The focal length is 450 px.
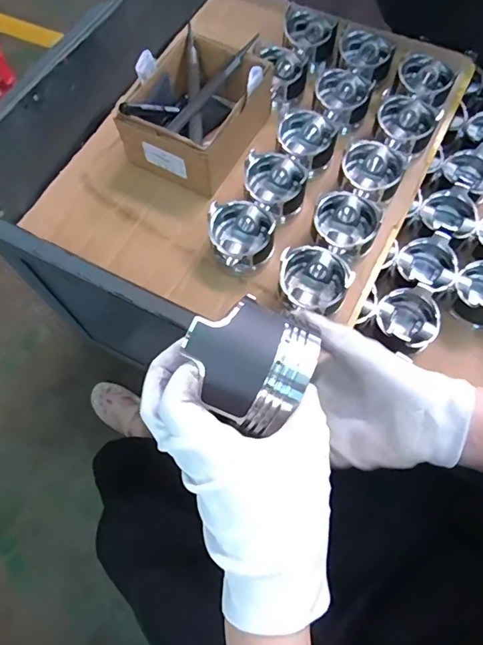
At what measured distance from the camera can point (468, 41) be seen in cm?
83.5

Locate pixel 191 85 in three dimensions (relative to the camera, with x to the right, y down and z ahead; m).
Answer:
(-0.076, -0.357, 0.676)

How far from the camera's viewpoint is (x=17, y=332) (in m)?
1.218

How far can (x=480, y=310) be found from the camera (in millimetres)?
614

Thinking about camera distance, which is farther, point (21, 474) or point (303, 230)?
point (21, 474)

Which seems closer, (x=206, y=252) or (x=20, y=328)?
(x=206, y=252)

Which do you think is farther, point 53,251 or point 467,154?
point 467,154

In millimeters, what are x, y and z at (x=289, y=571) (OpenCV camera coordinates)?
(24, 125, 225)

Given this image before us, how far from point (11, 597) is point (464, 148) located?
4.215 feet

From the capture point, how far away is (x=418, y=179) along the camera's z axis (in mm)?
708

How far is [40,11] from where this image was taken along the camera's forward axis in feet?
5.329

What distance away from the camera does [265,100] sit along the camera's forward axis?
692mm

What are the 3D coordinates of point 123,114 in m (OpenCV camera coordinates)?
(-0.160, -0.282, 0.608)

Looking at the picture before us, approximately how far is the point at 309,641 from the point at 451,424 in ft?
0.525

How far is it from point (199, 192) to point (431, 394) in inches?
18.77

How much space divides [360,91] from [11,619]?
1264 millimetres

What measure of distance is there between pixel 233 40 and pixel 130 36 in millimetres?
284

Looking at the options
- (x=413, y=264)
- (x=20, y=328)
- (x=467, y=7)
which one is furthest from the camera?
(x=20, y=328)

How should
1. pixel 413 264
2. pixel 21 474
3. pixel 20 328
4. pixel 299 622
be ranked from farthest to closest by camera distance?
pixel 20 328 → pixel 21 474 → pixel 413 264 → pixel 299 622

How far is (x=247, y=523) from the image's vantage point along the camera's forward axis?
0.735 ft

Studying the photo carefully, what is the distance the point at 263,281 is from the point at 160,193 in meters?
0.210

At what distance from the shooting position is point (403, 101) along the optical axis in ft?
2.240

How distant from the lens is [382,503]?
38.4cm
